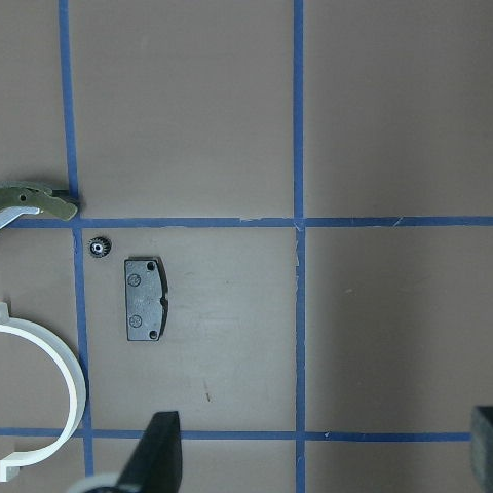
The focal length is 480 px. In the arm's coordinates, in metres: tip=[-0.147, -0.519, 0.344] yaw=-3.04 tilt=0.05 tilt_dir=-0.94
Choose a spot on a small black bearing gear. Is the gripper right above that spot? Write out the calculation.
Small black bearing gear: pixel (99, 245)
Spot straight below the gripper: (307, 277)
Error right in the picture: about -0.220 m
Error up in the picture: about 0.040 m
Picture right, in the arm's axes = (cos(yaw), sin(yaw)) = (cos(-3.04), sin(-3.04)) = (-0.995, -0.101)
Picture up, in the arm's axes = (-sin(yaw), cos(yaw)) = (0.101, -0.995)
Move = error right * picture right + error up * picture up = -0.220 * (-0.995, -0.101) + 0.040 * (0.101, -0.995) = (0.223, -0.018) m
New position = tip + move = (-0.147, -0.519) + (0.223, -0.018) = (0.076, -0.537) m
Length of the move = sqrt(0.223^2 + (-0.018)^2) = 0.224 m
Lined up (within 0.02 m)? 0.224 >= 0.02, so no
